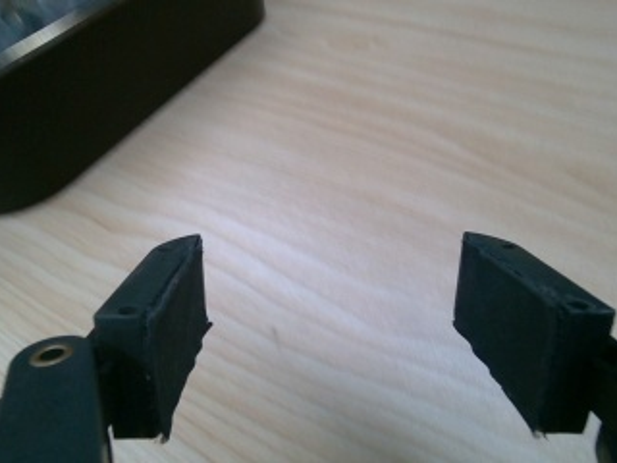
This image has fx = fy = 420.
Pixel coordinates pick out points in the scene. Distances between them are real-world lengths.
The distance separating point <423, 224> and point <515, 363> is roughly eleven centimetres.
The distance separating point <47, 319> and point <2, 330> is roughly two centimetres.
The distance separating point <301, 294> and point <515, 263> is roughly ten centimetres.
